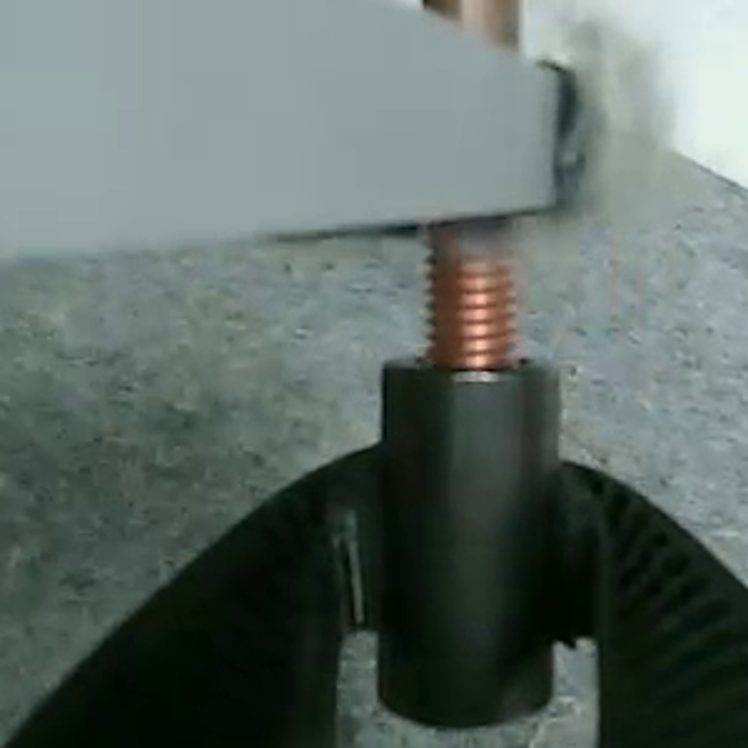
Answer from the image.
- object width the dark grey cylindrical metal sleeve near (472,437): 2 centimetres
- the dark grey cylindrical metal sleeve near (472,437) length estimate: 4 centimetres
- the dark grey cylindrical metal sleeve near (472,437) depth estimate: 12 centimetres
